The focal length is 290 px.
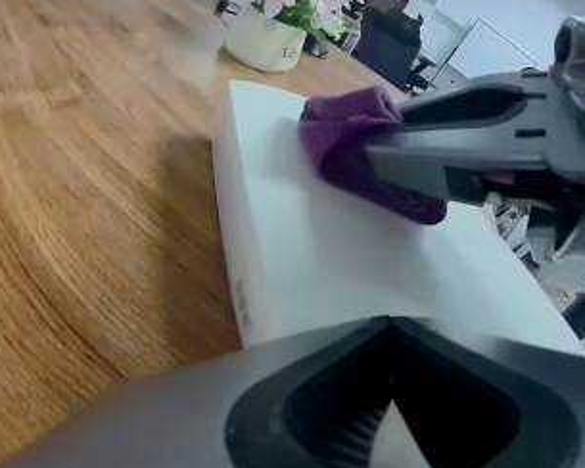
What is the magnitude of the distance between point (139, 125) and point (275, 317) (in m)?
0.203

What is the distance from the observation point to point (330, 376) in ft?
0.273

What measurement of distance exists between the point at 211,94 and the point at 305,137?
0.655 feet

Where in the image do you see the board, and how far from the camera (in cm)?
[323, 256], 14.3 cm

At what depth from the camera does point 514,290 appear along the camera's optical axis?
0.168m

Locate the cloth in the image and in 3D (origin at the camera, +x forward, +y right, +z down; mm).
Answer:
[346, 142], at (151, 28, -49)

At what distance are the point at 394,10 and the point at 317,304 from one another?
6.900ft

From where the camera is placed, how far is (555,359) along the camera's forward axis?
0.058m

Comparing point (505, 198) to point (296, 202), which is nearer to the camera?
point (505, 198)

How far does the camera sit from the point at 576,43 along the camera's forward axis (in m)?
0.064

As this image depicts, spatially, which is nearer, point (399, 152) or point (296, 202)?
point (399, 152)

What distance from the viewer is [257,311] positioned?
5.37 inches

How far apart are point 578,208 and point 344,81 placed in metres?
0.569

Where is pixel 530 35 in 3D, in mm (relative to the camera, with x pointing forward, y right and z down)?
(2463, 3160, -2714)

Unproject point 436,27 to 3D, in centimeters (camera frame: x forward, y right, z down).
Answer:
(311.4, 192.1, -296.7)

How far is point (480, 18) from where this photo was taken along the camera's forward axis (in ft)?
8.929

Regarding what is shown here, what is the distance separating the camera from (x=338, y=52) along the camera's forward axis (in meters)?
0.728

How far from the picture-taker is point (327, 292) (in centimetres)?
13.5
